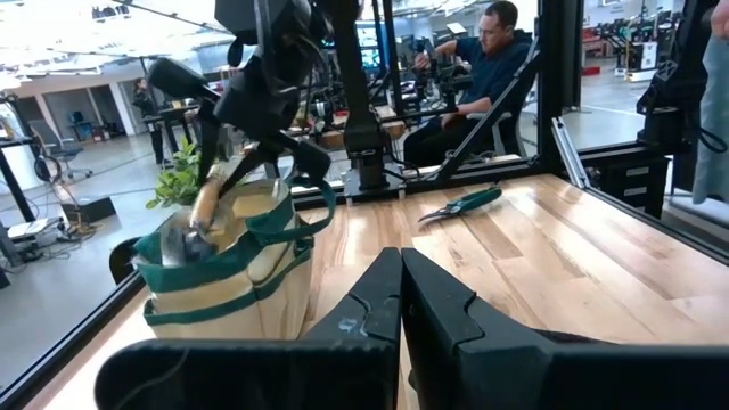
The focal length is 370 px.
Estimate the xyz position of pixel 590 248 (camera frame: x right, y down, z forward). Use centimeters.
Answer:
(29.9, 5.5, 49.0)

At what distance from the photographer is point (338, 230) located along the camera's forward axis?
0.668m

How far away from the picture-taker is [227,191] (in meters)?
0.380

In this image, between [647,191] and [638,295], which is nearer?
[638,295]

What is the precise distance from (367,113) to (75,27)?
4185 millimetres

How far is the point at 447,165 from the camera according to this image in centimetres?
80.2

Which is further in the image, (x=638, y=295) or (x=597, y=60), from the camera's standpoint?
(x=597, y=60)

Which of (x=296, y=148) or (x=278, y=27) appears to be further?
(x=296, y=148)

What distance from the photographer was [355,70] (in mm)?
648

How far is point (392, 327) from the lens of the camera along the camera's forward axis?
0.206ft

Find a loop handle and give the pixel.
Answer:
(299,187)

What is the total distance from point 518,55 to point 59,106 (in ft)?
16.538

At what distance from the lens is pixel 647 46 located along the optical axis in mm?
3807

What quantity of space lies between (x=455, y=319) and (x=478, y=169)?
0.806 m

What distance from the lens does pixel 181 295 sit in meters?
0.272

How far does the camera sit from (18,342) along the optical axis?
1.976 meters

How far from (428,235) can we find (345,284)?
175mm

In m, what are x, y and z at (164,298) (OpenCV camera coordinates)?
(-0.151, 0.068, 0.273)
